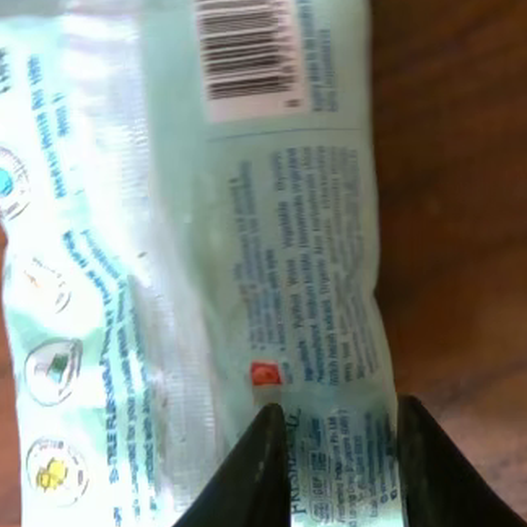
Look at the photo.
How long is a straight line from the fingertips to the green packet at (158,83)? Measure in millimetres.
69 millimetres
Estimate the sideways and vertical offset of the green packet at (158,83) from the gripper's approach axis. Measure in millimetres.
27 millimetres to the left / 61 millimetres up
